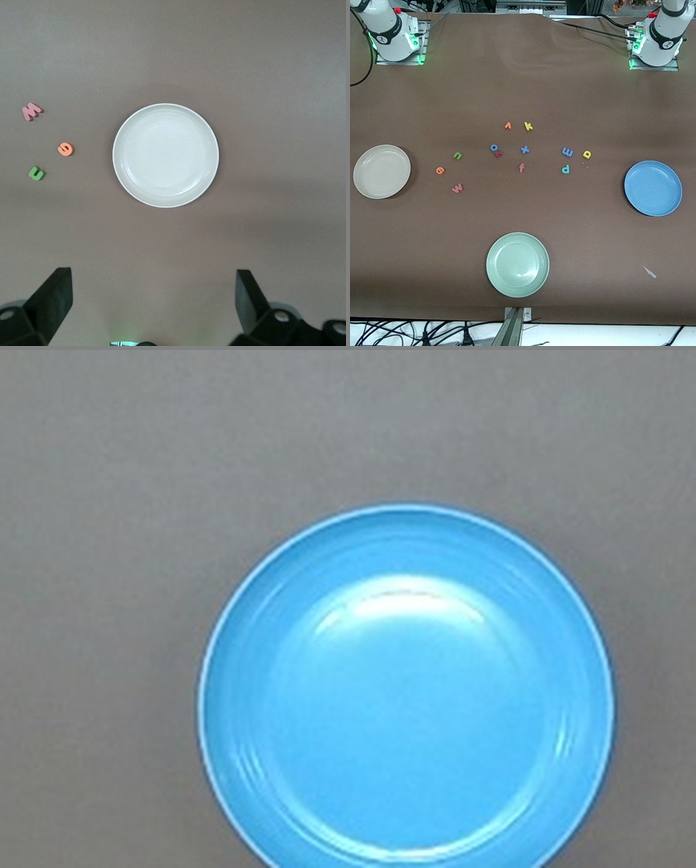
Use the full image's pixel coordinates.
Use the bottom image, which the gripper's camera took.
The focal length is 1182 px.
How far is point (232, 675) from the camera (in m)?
0.567
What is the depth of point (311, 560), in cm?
56.5
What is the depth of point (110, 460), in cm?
57.4
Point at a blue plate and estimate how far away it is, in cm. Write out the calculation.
Position in the image: (409, 709)
Opposite edges: (199, 710), (615, 710)
Apparent size = 615 - 199 = 416 px
True size ≈ 19.8 cm
Distance from the camera = focal length · true size / apparent size = 1182 · 19.8 / 416 = 56.3 cm
